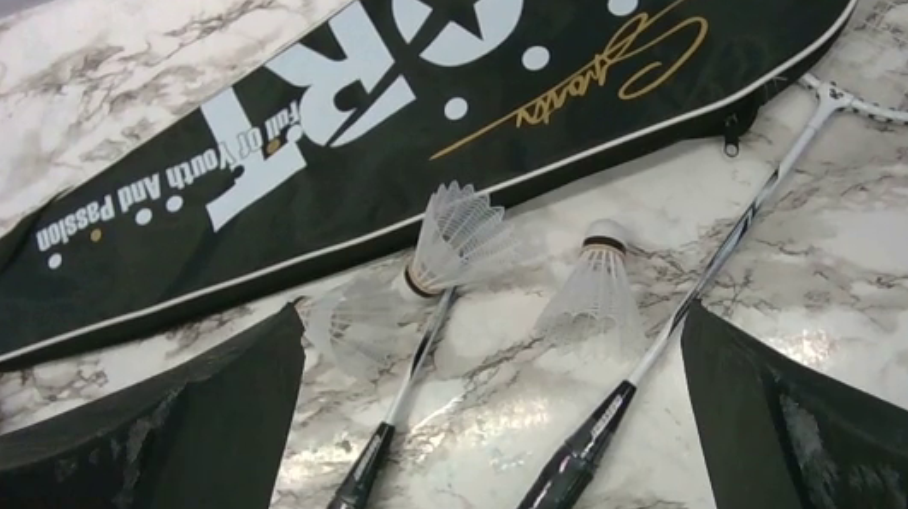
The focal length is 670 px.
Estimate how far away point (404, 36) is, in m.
0.478
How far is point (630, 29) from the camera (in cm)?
43.0
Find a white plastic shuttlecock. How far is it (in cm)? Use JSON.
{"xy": [465, 246], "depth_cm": 39.3}
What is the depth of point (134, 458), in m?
0.084
